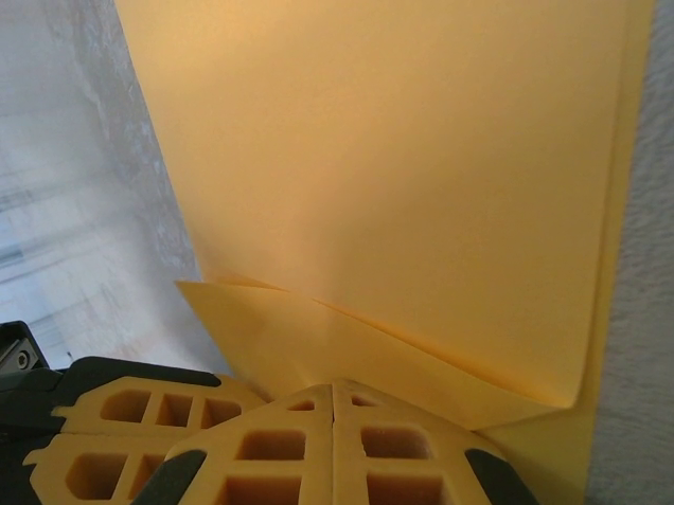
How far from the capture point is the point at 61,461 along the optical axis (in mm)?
86

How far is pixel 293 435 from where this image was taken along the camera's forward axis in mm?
72

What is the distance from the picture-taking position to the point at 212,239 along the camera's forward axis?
10.9cm

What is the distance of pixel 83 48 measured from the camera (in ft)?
0.40

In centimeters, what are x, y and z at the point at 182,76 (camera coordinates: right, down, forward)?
(-3.3, -3.8, 8.8)

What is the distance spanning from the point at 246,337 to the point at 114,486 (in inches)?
1.72

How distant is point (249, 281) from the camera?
0.341 ft

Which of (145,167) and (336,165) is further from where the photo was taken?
(145,167)

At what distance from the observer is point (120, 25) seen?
0.10 m

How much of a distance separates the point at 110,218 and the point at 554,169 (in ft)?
0.57

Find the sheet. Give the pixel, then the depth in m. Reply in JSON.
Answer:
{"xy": [401, 158], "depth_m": 0.057}

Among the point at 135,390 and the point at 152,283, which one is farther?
the point at 152,283

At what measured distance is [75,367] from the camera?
0.364ft

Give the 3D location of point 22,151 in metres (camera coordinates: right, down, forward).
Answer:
(-0.194, -0.062, 0.254)

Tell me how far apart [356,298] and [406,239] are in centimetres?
1.8

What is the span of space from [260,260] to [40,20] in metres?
0.12

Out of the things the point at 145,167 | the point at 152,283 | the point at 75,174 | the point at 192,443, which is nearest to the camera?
the point at 192,443

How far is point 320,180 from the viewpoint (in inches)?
2.77
